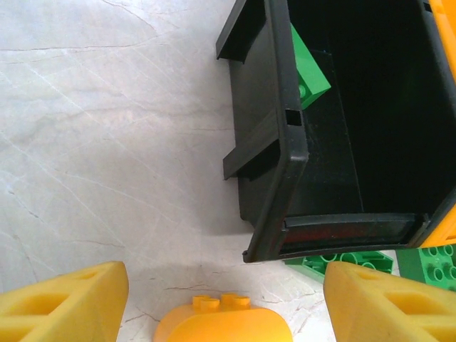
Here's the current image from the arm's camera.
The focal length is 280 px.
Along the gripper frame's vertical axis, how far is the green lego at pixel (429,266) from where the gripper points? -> down: 0.072 meters
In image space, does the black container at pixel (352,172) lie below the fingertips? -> no
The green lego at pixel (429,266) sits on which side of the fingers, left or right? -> right
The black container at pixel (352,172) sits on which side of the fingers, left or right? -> right
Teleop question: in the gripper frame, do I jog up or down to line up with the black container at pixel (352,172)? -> down
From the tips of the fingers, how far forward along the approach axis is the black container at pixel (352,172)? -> 0.123 meters
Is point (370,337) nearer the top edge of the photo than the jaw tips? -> no
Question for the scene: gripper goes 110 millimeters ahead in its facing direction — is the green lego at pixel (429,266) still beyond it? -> no
